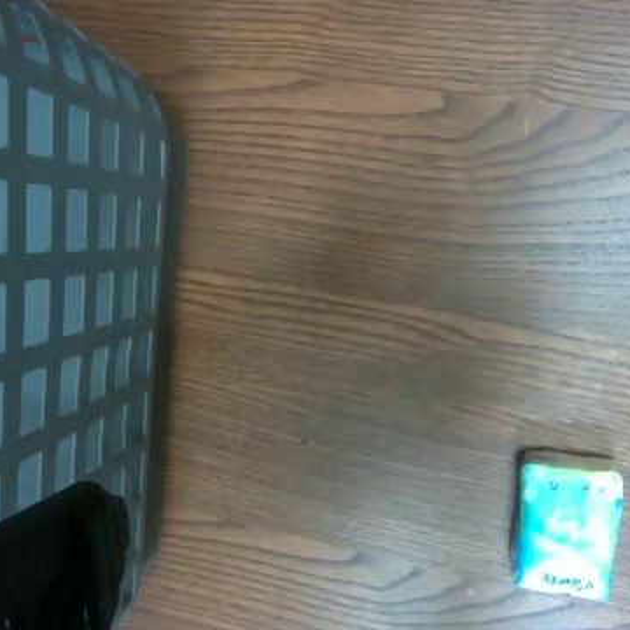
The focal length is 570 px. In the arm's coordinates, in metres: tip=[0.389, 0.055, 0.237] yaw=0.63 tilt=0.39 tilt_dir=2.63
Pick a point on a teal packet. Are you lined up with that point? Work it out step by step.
Teal packet: pixel (569, 510)
Where the gripper would land: (456, 334)
Error right in the image ≈ 0.065 m
Error up in the image ≈ -0.089 m
Image right, in the arm's axes = (cos(yaw), sin(yaw)) = (cos(0.63), sin(0.63)) = (0.808, 0.589)
Image up, in the arm's axes = (-sin(yaw), cos(yaw)) = (-0.589, 0.808)
Move = error right × image right + error up × image up = 0.065 × (0.808, 0.589) + (-0.089) × (-0.589, 0.808) = (0.105, -0.034) m
Target = tip + move = (0.389, 0.055) + (0.105, -0.034) = (0.494, 0.021) m
Distance to move = √(0.105² + (-0.034)²) = 0.110 m
Lined up (within 0.02 m)? 0.110 ≥ 0.02, so no
